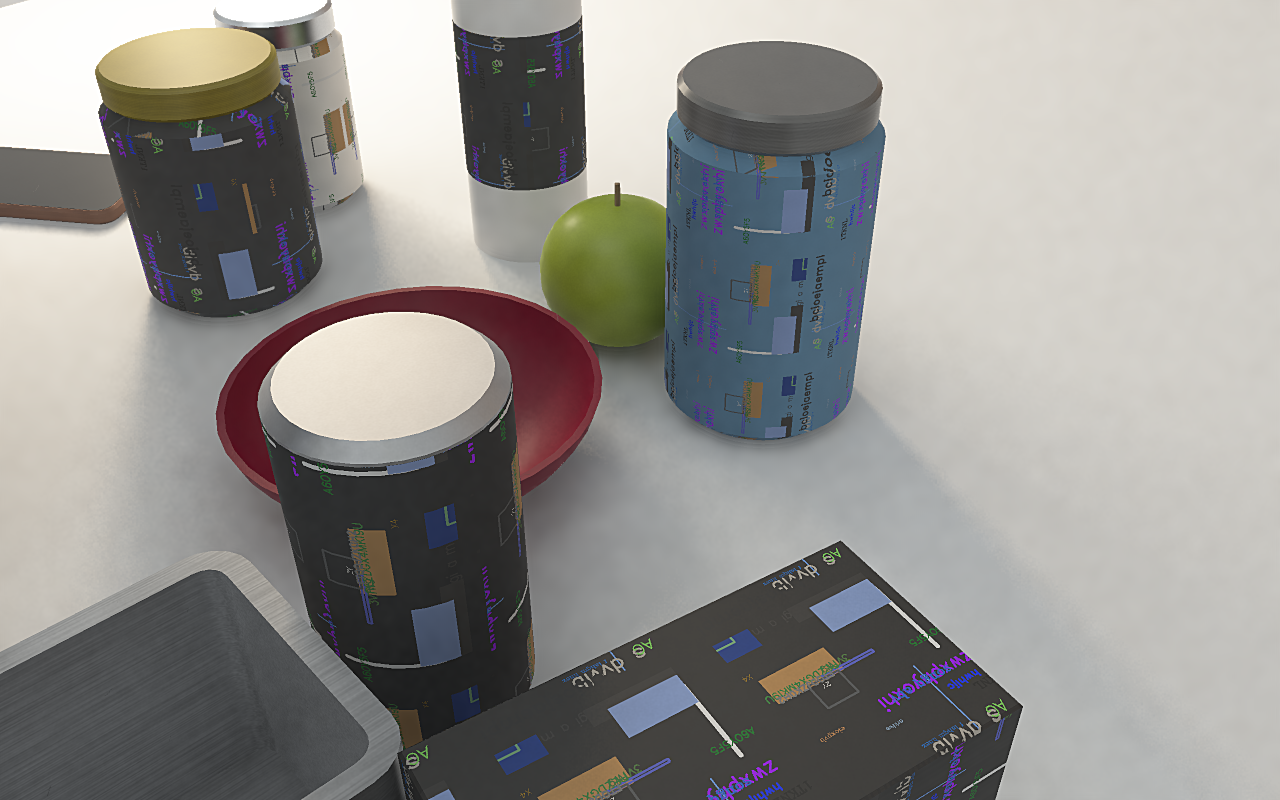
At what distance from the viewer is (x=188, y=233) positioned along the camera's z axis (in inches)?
20.58

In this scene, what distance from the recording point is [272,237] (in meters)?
0.539

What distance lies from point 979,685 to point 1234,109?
60.4 centimetres

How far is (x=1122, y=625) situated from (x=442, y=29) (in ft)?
2.137

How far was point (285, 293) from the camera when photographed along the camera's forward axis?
21.96 inches

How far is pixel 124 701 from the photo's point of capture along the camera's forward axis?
31.6 centimetres

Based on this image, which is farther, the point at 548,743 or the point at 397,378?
the point at 397,378

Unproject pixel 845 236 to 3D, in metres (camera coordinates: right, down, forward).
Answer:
(0.074, -0.059, 0.429)

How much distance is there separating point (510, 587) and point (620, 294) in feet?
0.611

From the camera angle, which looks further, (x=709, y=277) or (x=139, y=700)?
(x=709, y=277)

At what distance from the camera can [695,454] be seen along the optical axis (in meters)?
0.476

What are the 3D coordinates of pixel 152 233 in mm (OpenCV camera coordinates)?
(-217, -74, 528)

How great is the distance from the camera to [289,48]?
1.914 feet

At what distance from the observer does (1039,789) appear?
1.152 ft

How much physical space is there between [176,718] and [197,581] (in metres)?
0.046

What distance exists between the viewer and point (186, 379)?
0.517 meters

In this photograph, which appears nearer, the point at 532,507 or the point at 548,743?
the point at 548,743

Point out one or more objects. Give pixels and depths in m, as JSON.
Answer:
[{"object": "can", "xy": [406, 511], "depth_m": 0.298}]
